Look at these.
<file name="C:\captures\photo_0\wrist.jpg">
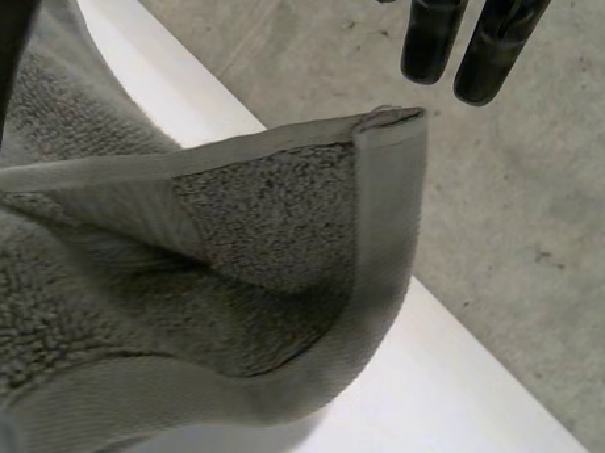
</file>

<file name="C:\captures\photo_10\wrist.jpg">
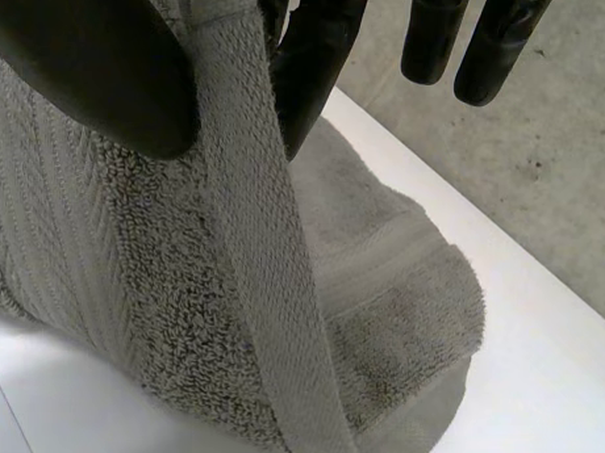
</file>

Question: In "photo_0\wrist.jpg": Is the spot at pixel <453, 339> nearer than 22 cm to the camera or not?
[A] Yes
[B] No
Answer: B

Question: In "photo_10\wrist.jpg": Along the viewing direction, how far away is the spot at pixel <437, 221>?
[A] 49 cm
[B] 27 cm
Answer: A

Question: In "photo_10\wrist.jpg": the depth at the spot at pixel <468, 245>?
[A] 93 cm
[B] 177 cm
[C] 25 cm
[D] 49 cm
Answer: D

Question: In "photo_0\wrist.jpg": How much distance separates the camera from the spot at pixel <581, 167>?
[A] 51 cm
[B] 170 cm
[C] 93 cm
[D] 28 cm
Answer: A

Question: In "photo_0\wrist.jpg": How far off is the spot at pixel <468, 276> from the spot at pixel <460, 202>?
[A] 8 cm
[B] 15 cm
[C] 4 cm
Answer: A

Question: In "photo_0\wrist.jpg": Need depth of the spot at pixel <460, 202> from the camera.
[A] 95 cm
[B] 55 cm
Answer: B

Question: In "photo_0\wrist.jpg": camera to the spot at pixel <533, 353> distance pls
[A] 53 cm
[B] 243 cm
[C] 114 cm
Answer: A

